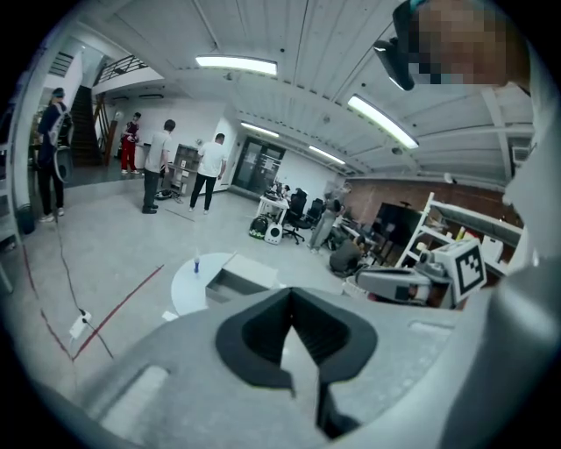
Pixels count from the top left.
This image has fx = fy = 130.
Q1. Please determine whether point (259, 175) is closer to the camera than point (401, 186).
A1. No.

Q2. How far is point (185, 160) from where the picture was taken in m?
A2. ~3.16 m.

Q3. does point (267, 148) exceed 3 m in distance from the camera
A3. Yes.

Q4. I'd like the distance from the camera to point (249, 238). Report lengths in m.
A4. ~2.75 m.

Q5. Is the separation between point (309, 137) and the camera under 9.7 m?
A5. Yes.

Q6. How much distance separates the camera from point (334, 243) in m?
A6. ~3.89 m.

